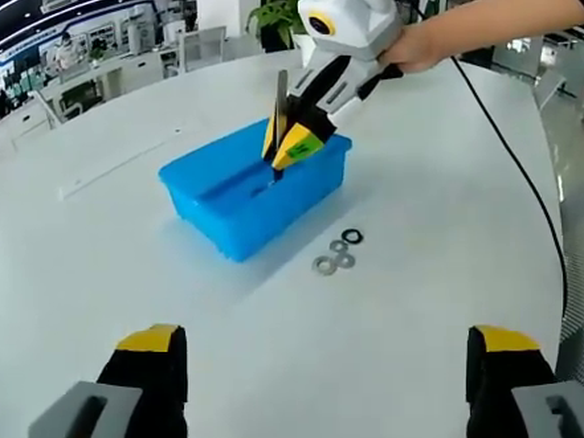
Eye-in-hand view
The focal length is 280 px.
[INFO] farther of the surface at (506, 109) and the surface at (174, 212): the surface at (506, 109)
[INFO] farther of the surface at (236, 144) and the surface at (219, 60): the surface at (219, 60)
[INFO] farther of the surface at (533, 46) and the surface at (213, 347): the surface at (533, 46)
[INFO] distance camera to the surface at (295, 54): 43.2 inches
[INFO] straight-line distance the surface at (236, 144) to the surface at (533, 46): 258.1 inches
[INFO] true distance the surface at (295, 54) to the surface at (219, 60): 61.2 inches
